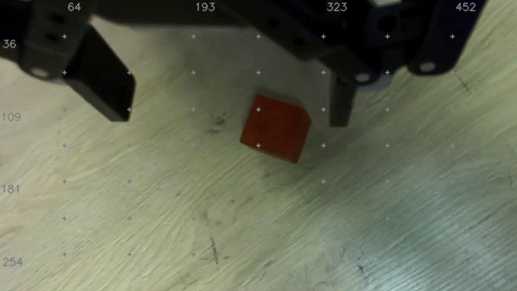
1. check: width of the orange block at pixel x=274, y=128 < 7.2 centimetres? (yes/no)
Yes
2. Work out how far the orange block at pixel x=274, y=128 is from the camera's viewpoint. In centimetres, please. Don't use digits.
Thirty centimetres
